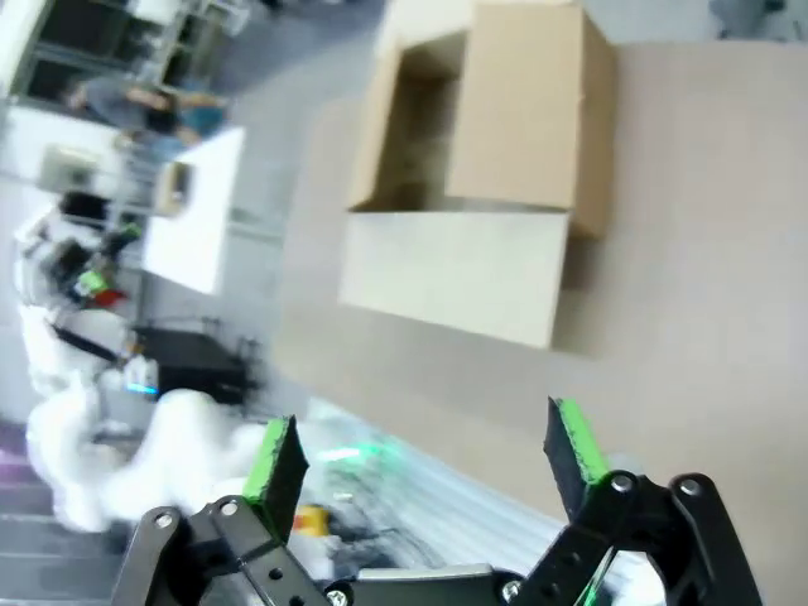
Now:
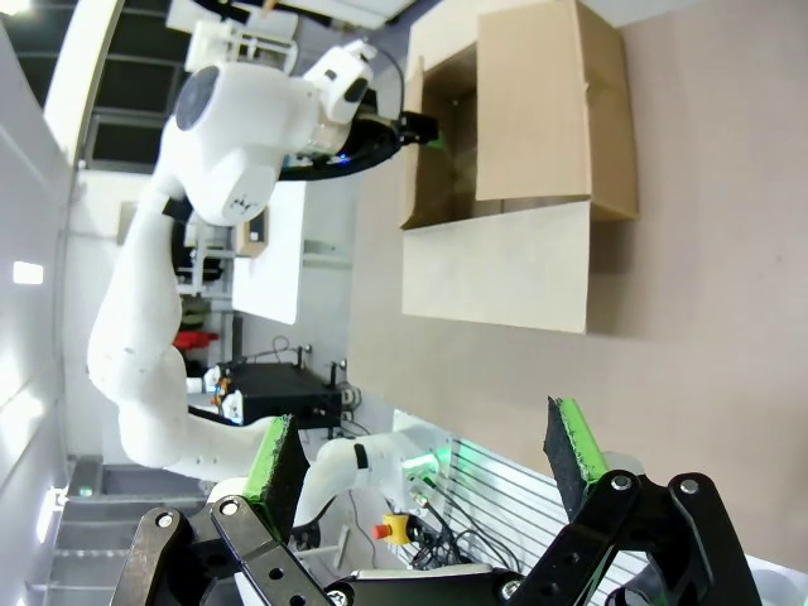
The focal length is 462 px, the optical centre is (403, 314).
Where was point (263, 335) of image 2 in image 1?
[170, 299]
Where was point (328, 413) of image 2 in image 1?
[235, 387]
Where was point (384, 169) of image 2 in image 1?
[331, 144]
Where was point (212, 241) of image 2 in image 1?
[131, 196]
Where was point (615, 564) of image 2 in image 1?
hidden
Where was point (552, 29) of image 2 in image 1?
[554, 33]
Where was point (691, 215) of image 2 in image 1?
[663, 242]
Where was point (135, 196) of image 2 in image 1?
[61, 139]
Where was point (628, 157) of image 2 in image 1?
[606, 174]
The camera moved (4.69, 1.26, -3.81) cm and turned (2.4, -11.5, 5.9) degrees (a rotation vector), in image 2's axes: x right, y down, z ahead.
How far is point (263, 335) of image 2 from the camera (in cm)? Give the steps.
Same point in image 1: (170, 299)
Lens distortion: too large to triangulate
Depth ~ 460.4 cm
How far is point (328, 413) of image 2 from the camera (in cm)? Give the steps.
Same point in image 1: (235, 387)
Lens distortion: too large to triangulate
Depth ~ 275.0 cm
